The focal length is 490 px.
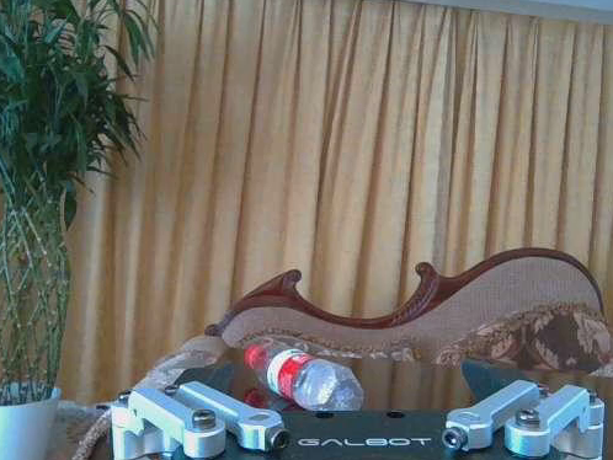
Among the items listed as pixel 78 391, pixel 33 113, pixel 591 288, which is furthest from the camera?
pixel 78 391

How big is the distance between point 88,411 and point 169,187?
1237mm

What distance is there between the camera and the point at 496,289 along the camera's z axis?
200.5 centimetres

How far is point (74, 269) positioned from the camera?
8.185 ft

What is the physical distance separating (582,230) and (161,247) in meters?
2.276

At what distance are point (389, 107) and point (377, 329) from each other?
1245 millimetres

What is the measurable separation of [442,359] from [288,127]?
1.454 m

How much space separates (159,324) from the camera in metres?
2.553

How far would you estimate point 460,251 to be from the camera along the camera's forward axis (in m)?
2.611

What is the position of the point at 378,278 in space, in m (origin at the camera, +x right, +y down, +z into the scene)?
(0.385, 0.261, 2.568)

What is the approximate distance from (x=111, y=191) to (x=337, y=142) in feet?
3.949

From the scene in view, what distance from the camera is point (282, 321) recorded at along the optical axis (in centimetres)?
194.4

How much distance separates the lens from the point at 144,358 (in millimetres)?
2507

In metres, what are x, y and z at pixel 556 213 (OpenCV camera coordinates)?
(1.384, -0.092, 2.629)

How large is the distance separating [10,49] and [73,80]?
0.207 metres

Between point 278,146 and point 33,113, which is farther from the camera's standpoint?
point 278,146

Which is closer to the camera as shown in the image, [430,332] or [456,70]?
[430,332]

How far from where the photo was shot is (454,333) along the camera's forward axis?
6.346 ft

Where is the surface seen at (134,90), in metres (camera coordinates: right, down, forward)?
(-0.877, -0.712, 2.551)

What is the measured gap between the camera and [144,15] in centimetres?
258.5

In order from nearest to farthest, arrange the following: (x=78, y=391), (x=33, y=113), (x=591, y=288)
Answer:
1. (x=33, y=113)
2. (x=591, y=288)
3. (x=78, y=391)

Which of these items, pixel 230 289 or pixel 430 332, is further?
pixel 230 289

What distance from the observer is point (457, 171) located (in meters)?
2.633
